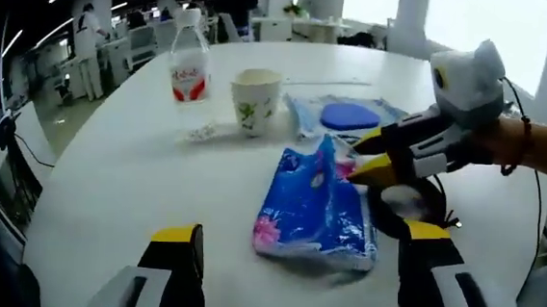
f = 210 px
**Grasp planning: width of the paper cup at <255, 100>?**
5.8 cm

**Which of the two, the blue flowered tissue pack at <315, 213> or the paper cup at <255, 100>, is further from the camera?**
the paper cup

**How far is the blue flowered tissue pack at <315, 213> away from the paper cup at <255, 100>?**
15.1 cm

